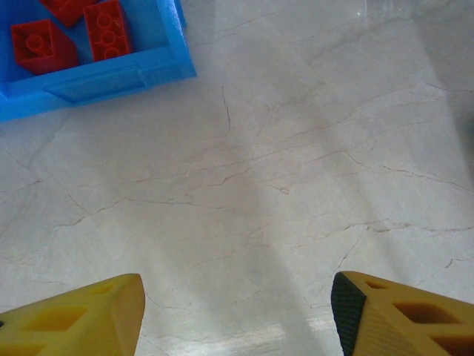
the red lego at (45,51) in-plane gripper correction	left: 15.6 cm and up: 6.2 cm
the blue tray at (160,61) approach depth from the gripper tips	16.4 cm
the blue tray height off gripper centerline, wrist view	up: 5.6 cm
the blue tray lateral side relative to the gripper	left
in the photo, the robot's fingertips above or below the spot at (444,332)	above
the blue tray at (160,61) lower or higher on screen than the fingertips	higher
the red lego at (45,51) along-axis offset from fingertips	18.9 cm
